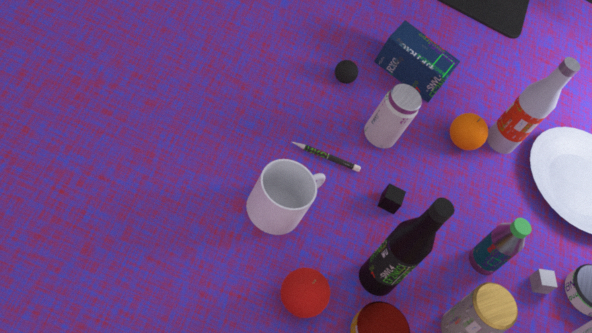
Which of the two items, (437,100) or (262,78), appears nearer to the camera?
(262,78)

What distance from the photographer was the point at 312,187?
1.23 m

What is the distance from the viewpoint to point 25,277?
1.08 metres

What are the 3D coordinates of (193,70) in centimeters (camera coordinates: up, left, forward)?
(16.4, 17.5, 136.3)

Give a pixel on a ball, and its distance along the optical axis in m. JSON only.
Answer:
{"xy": [346, 71], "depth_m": 1.426}

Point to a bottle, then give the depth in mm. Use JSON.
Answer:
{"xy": [499, 246], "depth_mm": 1264}

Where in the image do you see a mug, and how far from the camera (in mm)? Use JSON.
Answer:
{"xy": [286, 192], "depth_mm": 1285}

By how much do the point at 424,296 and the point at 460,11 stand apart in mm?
678

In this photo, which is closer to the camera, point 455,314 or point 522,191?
point 455,314

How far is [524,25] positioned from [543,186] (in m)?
0.43

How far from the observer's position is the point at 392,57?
1.48 meters

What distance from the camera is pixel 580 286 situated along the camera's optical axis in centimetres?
133.7

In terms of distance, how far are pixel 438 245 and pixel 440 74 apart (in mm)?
320

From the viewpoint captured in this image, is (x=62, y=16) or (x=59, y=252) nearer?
(x=59, y=252)

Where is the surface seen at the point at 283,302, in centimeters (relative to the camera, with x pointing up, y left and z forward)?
(-19.5, 1.8, 115.2)

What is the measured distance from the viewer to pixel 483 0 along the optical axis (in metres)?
1.71

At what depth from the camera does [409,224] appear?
1125 millimetres

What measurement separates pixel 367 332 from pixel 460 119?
1.525ft

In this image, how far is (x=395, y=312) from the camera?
119.5cm

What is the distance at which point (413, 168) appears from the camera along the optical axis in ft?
4.61
